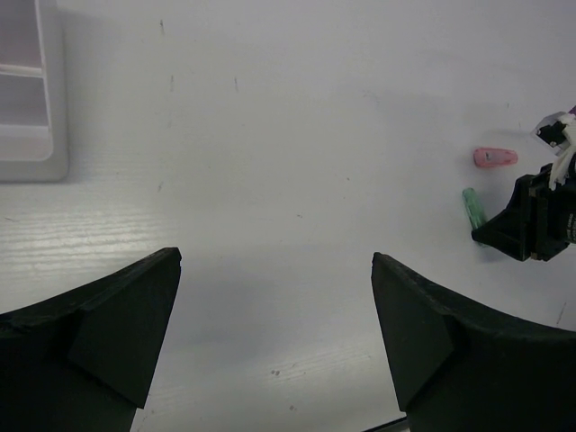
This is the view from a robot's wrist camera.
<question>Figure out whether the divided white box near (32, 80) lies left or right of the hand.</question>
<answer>left</answer>
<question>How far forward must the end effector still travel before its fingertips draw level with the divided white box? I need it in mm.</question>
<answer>122</answer>
